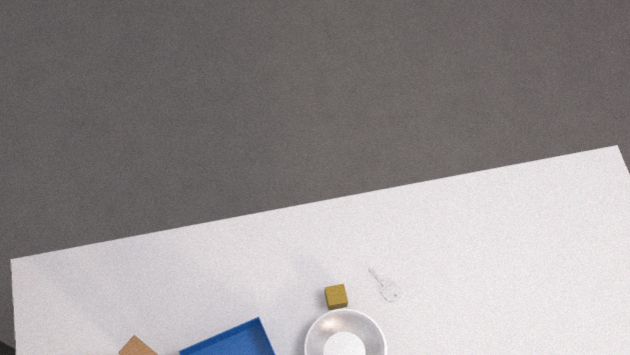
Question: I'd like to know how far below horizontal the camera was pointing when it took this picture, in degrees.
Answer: About 64 deg

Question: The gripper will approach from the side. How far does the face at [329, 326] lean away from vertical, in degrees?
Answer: About 51 deg

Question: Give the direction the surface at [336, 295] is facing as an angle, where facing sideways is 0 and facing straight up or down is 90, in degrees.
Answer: About 90 deg

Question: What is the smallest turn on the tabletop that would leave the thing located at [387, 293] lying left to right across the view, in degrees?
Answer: About 49 deg

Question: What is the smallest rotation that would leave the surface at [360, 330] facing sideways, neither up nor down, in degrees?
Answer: About 53 deg

